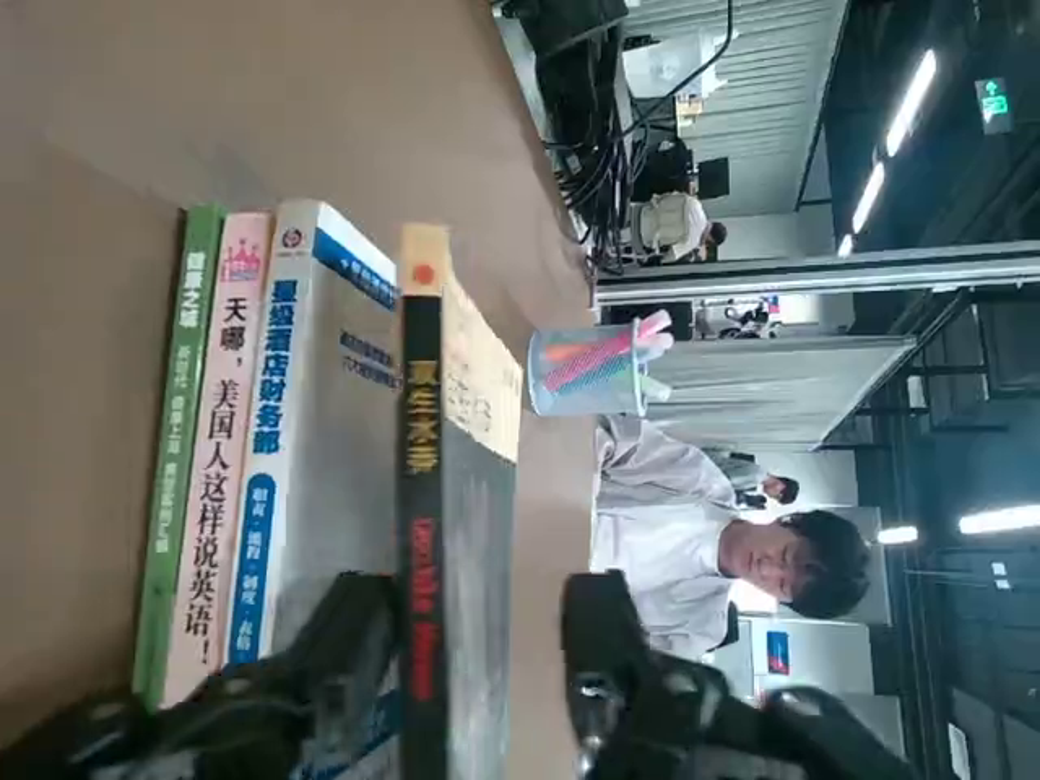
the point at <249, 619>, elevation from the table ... 3.8 cm
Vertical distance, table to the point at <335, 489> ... 4.5 cm
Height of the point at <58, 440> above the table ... 0.0 cm
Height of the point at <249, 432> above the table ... 3.2 cm
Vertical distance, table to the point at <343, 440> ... 4.6 cm
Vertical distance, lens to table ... 15.3 cm
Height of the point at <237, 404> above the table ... 2.6 cm
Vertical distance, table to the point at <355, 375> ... 4.6 cm
